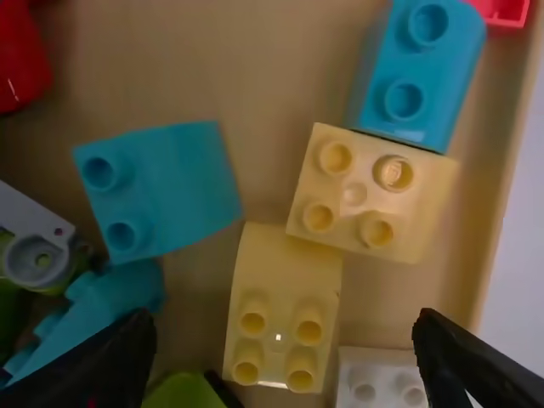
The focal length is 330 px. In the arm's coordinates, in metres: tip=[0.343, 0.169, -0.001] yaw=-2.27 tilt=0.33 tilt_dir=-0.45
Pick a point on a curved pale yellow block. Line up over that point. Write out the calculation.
Curved pale yellow block: at (285, 307)
Going straight down, the gripper lands at: (282, 318)
Gap right in the picture ≈ 0.001 m
Gap up in the picture ≈ 0.003 m
Picture right, in the arm's axes = (cos(yaw), sin(yaw)) = (cos(-2.27), sin(-2.27)) = (-0.644, -0.765)
Picture up, in the arm's axes = (-sin(yaw), cos(yaw)) = (0.765, -0.644)
Move = gap right * picture right + gap up * picture up = 0.001 * (-0.644, -0.765) + 0.003 * (0.765, -0.644) = (0.002, -0.003) m
Goal = tip + move = (0.343, 0.169) + (0.002, -0.003) = (0.345, 0.166) m
Distance to move = sqrt(0.002^2 + (-0.003)^2) = 0.004 m
Already lined up (within 0.02 m)? 0.004 < 0.02, so yes
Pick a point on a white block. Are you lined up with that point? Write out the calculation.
White block: at (378, 377)
Going straight down, the gripper lands at: (282, 318)
Gap right in the picture ≈ 0.032 m
Gap up in the picture ≈ -0.025 m
Picture right, in the arm's axes = (cos(yaw), sin(yaw)) = (cos(-2.27), sin(-2.27)) = (-0.644, -0.765)
Picture up, in the arm's axes = (-sin(yaw), cos(yaw)) = (0.765, -0.644)
Move = gap right * picture right + gap up * picture up = 0.032 * (-0.644, -0.765) + (-0.025) * (0.765, -0.644) = (-0.040, -0.008) m
Goal = tip + move = (0.343, 0.169) + (-0.040, -0.008) = (0.303, 0.161) m
Distance to move = sqrt((-0.040)^2 + (-0.008)^2) = 0.041 m
Lined up (within 0.02 m)? 0.041 >= 0.02, so no
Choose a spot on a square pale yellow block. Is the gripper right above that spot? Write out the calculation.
Square pale yellow block: at (361, 191)
Going straight down, the gripper lands at: (282, 318)
Gap right in the picture ≈ 0.022 m
Gap up in the picture ≈ 0.039 m
Picture right, in the arm's axes = (cos(yaw), sin(yaw)) = (cos(-2.27), sin(-2.27)) = (-0.644, -0.765)
Picture up, in the arm's axes = (-sin(yaw), cos(yaw)) = (0.765, -0.644)
Move = gap right * picture right + gap up * picture up = 0.022 * (-0.644, -0.765) + 0.039 * (0.765, -0.644) = (0.016, -0.042) m
Goal = tip + move = (0.343, 0.169) + (0.016, -0.042) = (0.359, 0.127) m
Distance to move = sqrt(0.016^2 + (-0.042)^2) = 0.045 m
Lined up (within 0.02 m)? 0.045 >= 0.02, so no
